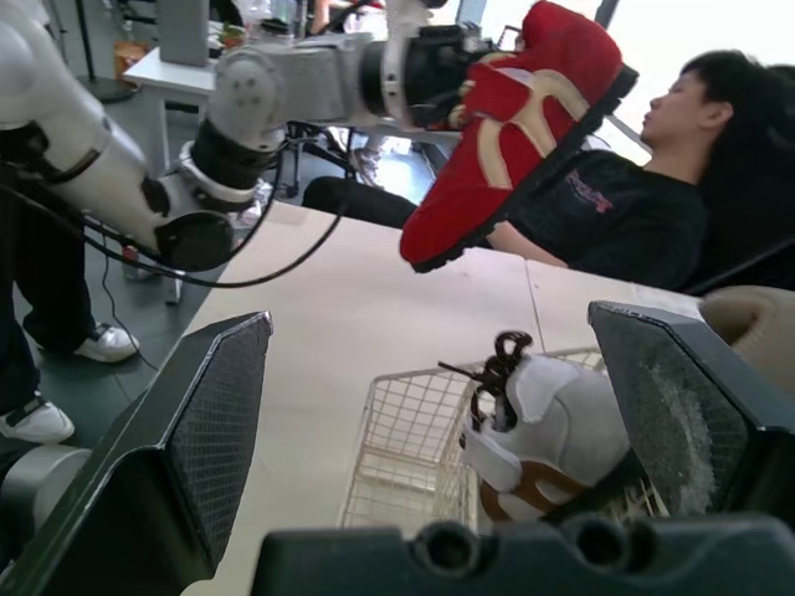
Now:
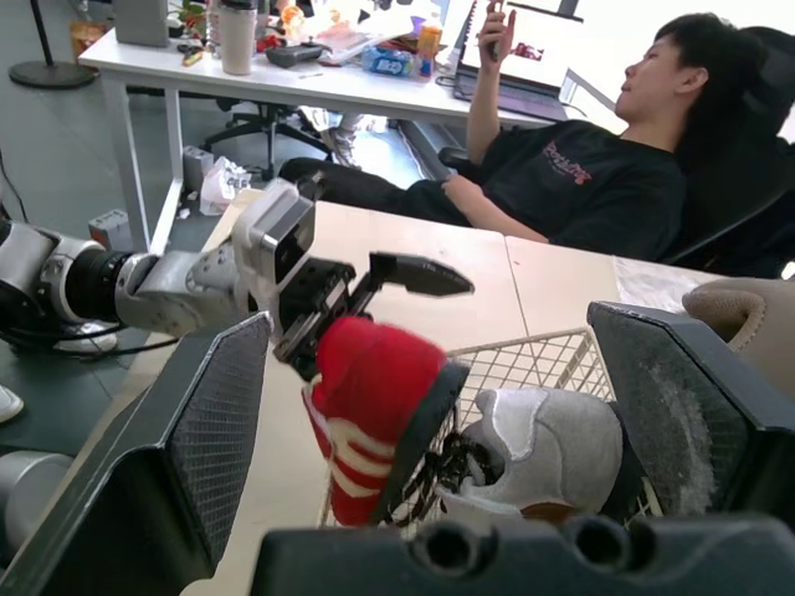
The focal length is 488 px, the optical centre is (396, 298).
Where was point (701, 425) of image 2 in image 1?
on the gripper
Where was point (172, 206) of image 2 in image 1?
hidden
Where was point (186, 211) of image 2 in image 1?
hidden
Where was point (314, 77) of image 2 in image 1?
hidden
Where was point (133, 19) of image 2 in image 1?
[176, 39]
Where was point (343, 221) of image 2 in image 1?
[368, 238]
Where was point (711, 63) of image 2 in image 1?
[736, 99]
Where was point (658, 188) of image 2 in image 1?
[680, 219]
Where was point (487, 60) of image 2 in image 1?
hidden
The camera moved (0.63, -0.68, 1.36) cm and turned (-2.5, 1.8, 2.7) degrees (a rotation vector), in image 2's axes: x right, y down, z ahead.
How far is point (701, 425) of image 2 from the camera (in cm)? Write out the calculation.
Same point in image 1: it moves with the camera, so can't triangulate
Estimated depth ≈ 6.9 cm
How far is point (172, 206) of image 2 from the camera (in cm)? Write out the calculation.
Same point in image 1: hidden, so can't triangulate
Estimated depth ≈ 170.5 cm
